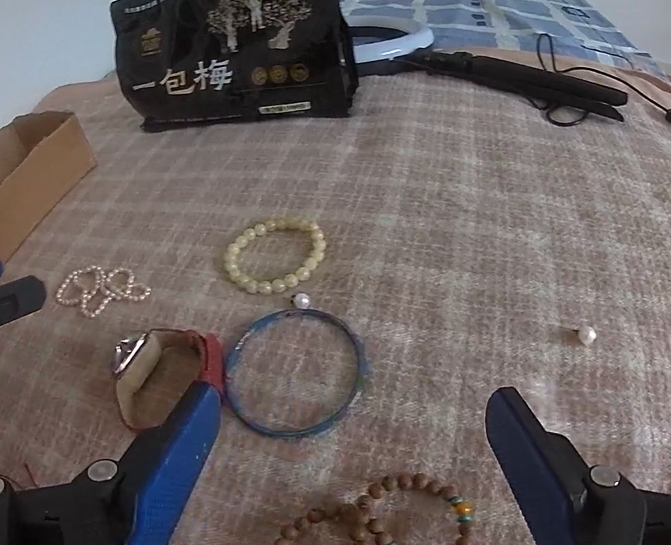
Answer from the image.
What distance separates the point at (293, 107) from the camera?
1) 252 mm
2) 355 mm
2
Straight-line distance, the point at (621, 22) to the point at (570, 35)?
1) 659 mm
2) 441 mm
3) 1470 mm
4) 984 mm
4
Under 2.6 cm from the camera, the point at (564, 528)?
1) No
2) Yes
1
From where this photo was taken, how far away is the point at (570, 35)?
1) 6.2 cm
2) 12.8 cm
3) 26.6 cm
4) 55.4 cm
4
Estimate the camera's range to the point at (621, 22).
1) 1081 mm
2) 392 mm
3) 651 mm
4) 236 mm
1
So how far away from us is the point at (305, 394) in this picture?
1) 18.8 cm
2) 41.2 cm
1
